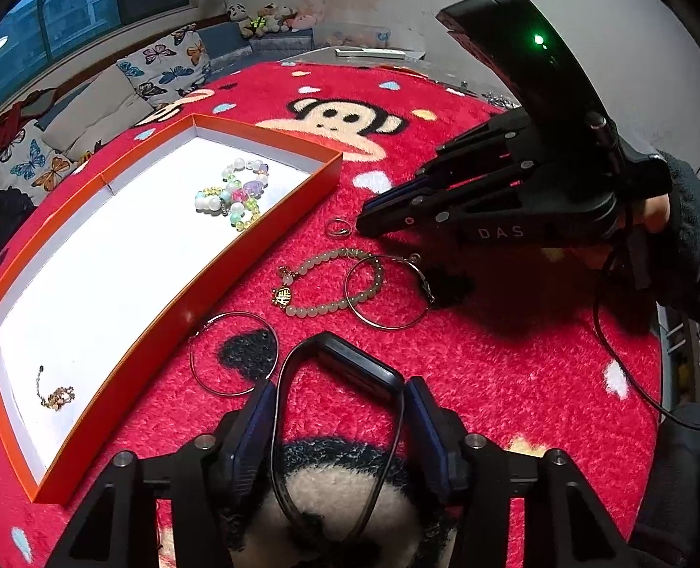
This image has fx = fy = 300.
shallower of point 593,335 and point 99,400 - Point 99,400
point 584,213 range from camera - 0.081 meters
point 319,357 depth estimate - 0.136 meters
